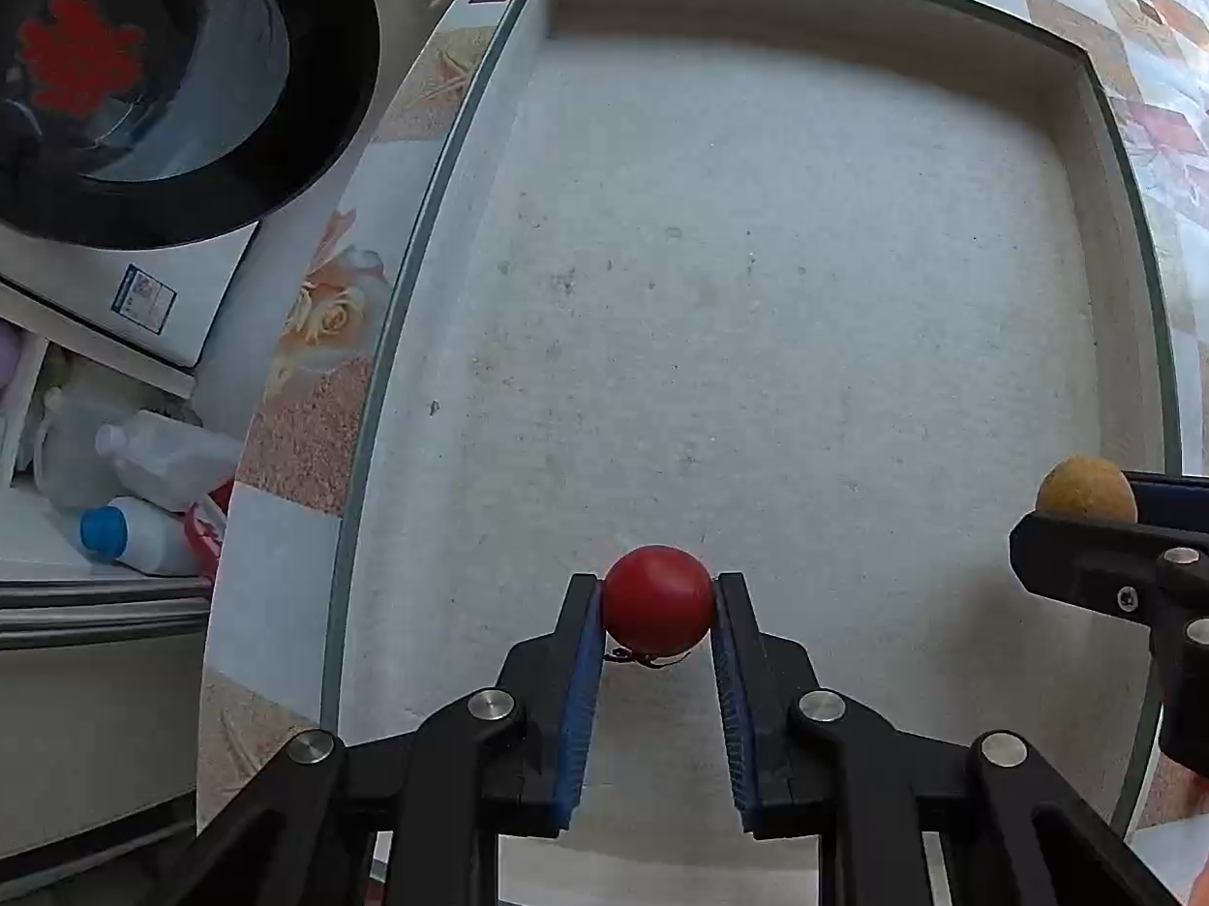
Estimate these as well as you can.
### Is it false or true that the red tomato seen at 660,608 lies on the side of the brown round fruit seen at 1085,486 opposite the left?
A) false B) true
A

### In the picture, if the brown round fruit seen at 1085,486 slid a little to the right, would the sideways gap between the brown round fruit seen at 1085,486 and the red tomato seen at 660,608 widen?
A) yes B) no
A

